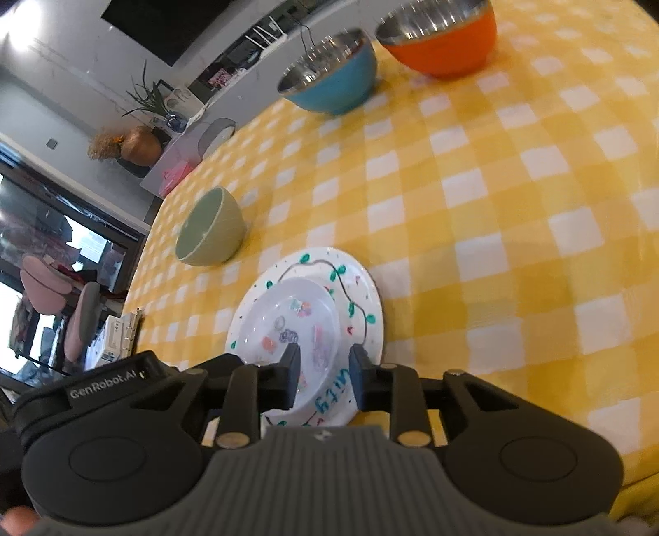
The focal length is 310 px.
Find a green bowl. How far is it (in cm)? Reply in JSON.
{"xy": [210, 230], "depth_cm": 28.6}
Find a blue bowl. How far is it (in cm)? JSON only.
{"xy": [333, 78], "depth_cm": 26.3}
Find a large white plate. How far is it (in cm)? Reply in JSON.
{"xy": [363, 284], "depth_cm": 18.9}
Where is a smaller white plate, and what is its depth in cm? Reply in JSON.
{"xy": [288, 309], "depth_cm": 22.5}
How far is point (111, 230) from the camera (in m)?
2.089
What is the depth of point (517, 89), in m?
0.188
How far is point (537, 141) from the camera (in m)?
0.163
